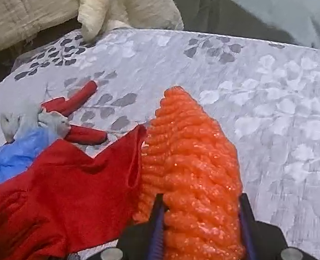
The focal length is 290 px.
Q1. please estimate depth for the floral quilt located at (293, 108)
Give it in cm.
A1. approx. 26.5 centimeters

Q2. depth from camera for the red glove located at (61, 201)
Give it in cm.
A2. approx. 21.0 centimeters

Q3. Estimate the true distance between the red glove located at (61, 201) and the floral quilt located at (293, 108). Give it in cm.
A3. approx. 23.3 centimeters

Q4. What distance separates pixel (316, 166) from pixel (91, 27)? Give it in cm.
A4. approx. 41.8 centimeters

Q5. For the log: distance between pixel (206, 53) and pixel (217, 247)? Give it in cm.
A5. approx. 33.3 centimeters

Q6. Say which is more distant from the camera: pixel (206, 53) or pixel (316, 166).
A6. pixel (206, 53)

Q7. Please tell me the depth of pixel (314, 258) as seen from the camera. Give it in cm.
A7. approx. 6.8 centimeters

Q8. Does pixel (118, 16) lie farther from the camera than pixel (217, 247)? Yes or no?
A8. yes

